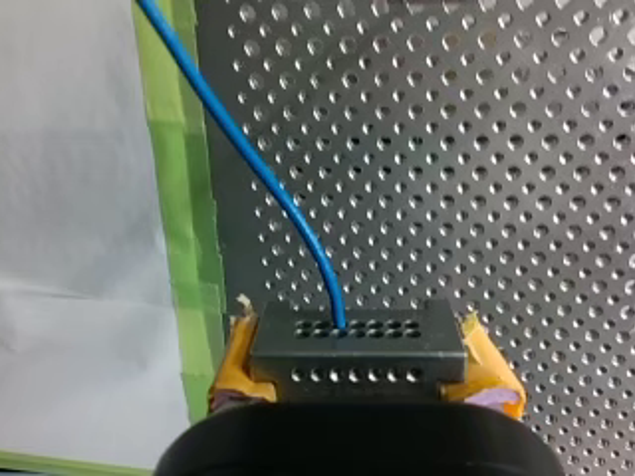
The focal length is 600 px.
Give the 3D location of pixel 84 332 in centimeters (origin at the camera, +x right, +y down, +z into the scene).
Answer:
(-19.9, 8.1, 52.2)

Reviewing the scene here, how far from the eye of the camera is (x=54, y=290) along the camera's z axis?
511 millimetres

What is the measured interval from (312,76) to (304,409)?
31.4cm

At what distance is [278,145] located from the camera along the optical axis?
1.304 ft

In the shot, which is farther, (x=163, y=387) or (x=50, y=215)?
(x=163, y=387)

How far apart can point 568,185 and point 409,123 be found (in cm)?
10.6

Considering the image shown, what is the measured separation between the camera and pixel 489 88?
35.1 cm

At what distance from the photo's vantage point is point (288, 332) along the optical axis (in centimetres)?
12.1

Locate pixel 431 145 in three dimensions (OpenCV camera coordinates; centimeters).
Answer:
(7.2, -5.8, 37.4)

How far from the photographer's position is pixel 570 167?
360 mm

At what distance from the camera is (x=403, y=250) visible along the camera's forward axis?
1.350 ft

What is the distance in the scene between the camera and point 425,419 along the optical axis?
0.262 ft

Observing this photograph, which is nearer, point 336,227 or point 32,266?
point 336,227

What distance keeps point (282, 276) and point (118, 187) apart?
5.34 inches

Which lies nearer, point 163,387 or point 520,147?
point 520,147

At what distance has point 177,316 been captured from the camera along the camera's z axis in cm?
48.3

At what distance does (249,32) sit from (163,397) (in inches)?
12.77

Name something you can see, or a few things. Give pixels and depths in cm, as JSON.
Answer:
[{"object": "connector", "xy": [358, 344], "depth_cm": 11.5}]
